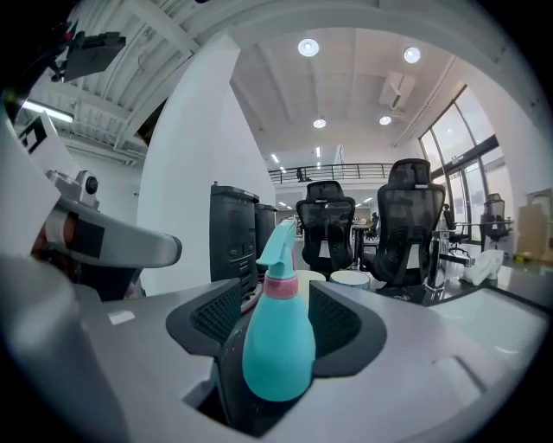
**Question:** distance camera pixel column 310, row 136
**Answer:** 220 in

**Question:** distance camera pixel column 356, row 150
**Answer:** 206 in

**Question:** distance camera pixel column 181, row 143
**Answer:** 17 in

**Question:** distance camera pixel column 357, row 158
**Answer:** 204 in

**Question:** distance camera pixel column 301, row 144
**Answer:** 240 in

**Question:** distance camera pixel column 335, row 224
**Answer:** 42 in

